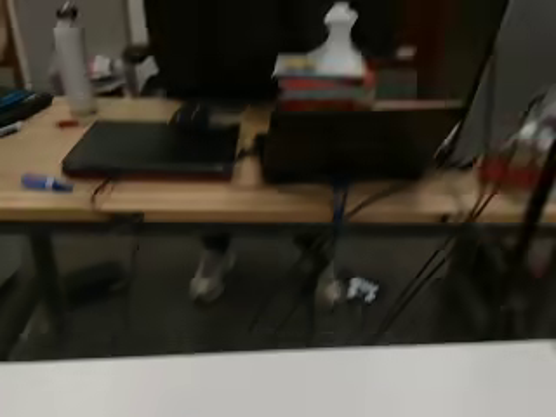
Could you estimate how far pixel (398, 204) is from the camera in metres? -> 1.12 m
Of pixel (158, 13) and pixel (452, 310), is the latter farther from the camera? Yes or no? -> yes
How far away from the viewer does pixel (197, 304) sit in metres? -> 2.01 m
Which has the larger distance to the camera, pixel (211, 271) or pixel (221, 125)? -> pixel (211, 271)
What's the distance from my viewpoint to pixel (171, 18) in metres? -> 1.40 m
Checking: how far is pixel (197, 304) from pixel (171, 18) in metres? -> 1.07 m
